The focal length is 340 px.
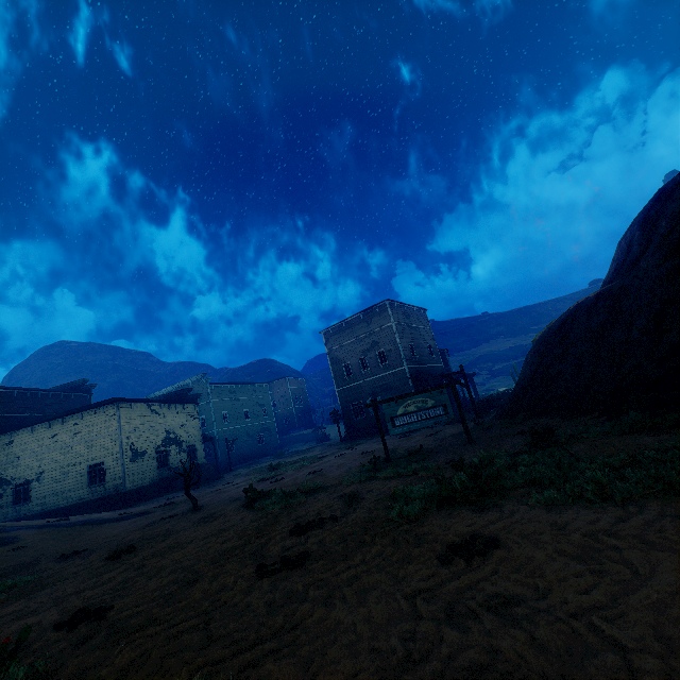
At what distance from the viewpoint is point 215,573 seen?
527 centimetres

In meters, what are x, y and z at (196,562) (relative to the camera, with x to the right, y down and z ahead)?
(-2.58, 3.99, 6.10)

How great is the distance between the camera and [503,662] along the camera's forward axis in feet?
7.26

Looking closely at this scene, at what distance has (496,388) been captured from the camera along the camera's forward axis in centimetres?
7156

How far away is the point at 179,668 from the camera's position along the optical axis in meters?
3.03

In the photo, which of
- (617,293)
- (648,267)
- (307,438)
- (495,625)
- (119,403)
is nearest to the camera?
(495,625)

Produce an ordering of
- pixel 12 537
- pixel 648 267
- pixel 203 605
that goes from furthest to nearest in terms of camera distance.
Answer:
pixel 12 537
pixel 648 267
pixel 203 605

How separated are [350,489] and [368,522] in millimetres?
3339

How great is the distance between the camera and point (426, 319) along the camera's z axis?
3581 centimetres

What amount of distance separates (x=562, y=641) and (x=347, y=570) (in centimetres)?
254

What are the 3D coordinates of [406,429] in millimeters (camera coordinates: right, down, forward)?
(2356, 3185, 12062)

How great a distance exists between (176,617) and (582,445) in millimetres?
7482

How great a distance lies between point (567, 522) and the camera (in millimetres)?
3965

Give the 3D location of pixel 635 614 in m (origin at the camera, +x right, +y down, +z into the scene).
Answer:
(2.00, 1.86, 2.30)

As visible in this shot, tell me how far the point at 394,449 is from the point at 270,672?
13471mm

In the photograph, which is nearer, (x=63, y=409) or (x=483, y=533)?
(x=483, y=533)

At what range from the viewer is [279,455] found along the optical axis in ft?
126

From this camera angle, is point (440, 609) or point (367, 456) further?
point (367, 456)

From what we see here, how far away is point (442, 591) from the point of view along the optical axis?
10.5ft

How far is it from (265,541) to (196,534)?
3.18m

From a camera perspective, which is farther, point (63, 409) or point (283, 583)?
point (63, 409)

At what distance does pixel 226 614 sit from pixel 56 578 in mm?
6560

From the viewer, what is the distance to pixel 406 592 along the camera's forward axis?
331 centimetres
